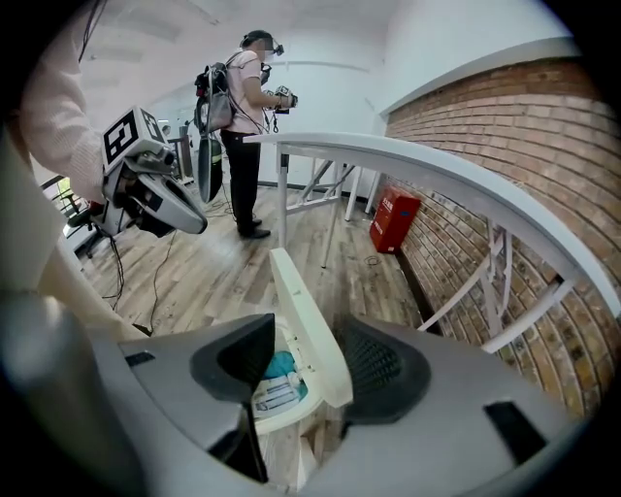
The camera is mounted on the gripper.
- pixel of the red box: [393, 217]
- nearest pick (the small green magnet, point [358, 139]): Can't see any small green magnet
